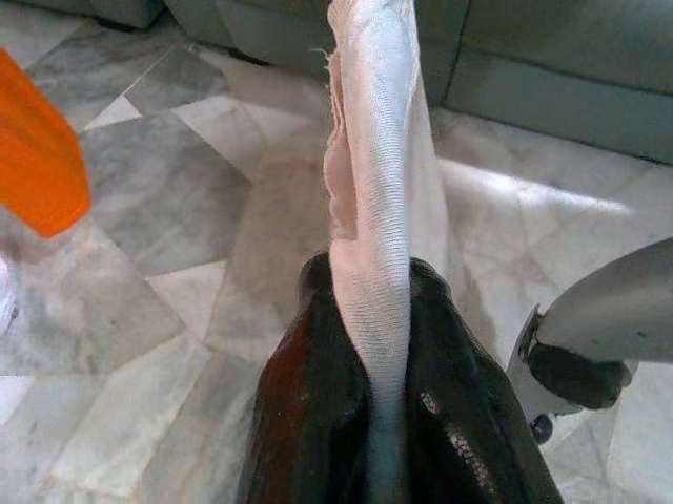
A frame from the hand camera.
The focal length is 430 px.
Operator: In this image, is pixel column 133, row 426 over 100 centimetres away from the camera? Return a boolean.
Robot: false
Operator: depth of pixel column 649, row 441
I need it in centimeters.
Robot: 70.0 centimetres
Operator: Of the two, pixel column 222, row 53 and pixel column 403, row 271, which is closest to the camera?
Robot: pixel column 403, row 271
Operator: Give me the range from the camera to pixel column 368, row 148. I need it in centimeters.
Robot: 7.1 centimetres
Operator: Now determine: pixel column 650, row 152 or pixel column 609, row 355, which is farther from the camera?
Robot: pixel column 650, row 152
